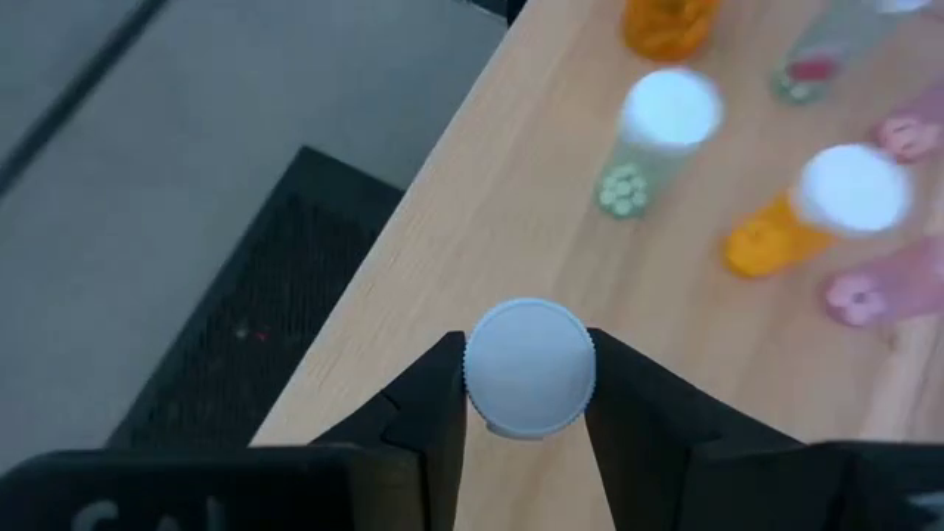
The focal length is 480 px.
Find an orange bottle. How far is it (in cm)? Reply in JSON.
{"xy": [667, 24], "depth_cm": 20.5}
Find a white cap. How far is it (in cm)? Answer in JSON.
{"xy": [528, 363], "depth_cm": 8.8}
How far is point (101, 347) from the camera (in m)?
1.195
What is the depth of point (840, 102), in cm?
20.0
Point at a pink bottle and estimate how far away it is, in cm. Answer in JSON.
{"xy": [887, 289], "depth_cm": 17.7}
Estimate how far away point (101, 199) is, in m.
1.326
